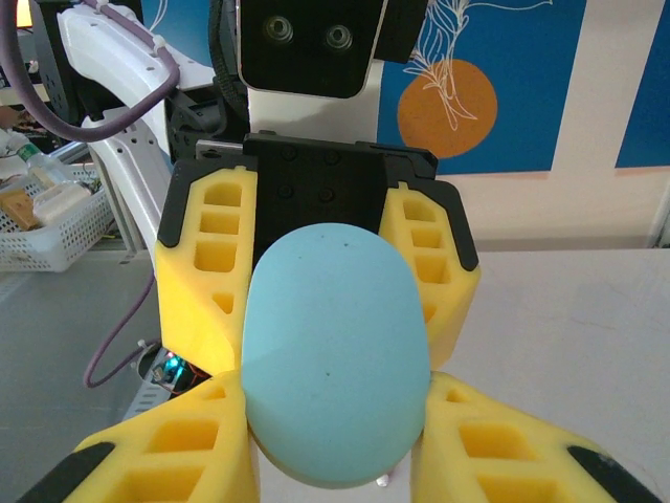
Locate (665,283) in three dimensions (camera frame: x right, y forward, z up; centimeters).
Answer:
(52.1, 63.3, -5.2)

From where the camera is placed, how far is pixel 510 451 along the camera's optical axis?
66 mm

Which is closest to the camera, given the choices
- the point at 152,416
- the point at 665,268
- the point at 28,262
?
the point at 152,416

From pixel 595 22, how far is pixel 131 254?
2.870 ft

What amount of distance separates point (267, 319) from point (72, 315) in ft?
2.324

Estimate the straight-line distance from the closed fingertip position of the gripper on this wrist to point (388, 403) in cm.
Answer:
1.8

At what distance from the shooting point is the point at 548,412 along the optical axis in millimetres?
455

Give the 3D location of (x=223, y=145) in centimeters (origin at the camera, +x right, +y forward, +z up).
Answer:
(-4.1, 15.6, 4.0)

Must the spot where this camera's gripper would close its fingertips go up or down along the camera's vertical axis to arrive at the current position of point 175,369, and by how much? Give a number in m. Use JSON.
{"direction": "down", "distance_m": 0.121}

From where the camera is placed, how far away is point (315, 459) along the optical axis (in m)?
0.076

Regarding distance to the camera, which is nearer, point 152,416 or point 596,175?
point 152,416

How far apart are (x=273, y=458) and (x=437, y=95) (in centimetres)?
67.8

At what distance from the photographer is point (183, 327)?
10.7cm

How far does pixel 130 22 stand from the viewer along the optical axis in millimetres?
338

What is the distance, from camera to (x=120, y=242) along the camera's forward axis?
2.800 ft

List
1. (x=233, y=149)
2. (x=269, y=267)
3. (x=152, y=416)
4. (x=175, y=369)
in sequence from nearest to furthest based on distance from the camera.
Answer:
1. (x=152, y=416)
2. (x=269, y=267)
3. (x=233, y=149)
4. (x=175, y=369)

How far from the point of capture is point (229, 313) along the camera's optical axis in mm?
98

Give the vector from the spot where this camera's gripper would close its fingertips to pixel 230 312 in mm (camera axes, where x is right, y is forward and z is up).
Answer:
(-27, 8, 19)

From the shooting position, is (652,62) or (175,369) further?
(652,62)

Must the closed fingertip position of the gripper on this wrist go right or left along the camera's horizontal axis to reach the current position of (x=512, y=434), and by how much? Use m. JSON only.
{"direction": "right", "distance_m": 0.028}

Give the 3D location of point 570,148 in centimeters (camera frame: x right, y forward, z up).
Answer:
(40.6, 69.4, 17.3)

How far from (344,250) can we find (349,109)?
0.271 ft

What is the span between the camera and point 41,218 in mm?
782

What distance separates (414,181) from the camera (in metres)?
0.143

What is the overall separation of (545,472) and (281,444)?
0.146 feet

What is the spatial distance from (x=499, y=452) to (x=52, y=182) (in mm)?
1071
